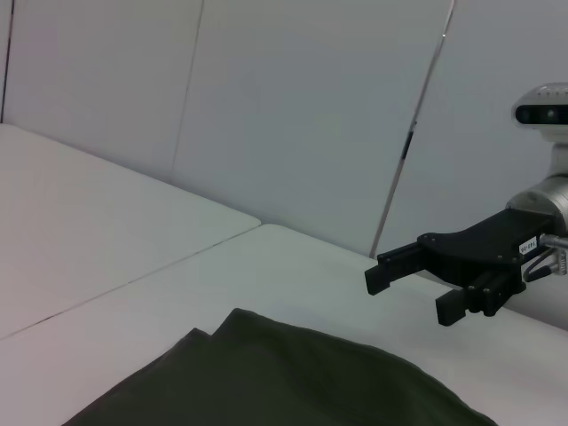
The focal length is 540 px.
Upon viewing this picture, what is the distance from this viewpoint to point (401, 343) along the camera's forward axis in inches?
22.35

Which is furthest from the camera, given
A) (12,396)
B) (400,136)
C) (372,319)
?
(400,136)

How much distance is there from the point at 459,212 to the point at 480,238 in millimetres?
368

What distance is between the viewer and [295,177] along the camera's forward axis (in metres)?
0.848

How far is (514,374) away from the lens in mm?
563

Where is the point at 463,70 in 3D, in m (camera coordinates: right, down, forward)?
(0.248, -0.195, 0.729)

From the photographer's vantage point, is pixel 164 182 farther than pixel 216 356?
Yes

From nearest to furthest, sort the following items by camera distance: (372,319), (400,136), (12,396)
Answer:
1. (12,396)
2. (372,319)
3. (400,136)

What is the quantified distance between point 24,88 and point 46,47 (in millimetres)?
92

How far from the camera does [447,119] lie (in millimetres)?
747

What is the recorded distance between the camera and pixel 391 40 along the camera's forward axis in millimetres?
757

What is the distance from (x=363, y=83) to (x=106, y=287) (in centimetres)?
46.3

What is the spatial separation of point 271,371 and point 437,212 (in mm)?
440

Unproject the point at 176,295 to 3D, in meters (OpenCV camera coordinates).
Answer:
(-0.103, 0.081, 0.549)

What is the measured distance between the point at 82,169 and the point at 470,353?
0.644 m

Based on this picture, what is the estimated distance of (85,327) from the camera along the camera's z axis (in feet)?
1.502

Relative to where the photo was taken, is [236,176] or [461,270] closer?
[461,270]

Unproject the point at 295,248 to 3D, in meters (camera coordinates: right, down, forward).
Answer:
(0.025, 0.047, 0.769)

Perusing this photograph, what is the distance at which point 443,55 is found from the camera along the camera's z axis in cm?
73.6

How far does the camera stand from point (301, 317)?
22.42 inches

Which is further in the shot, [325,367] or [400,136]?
[400,136]

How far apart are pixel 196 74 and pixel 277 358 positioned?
0.579 m

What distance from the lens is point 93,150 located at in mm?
983
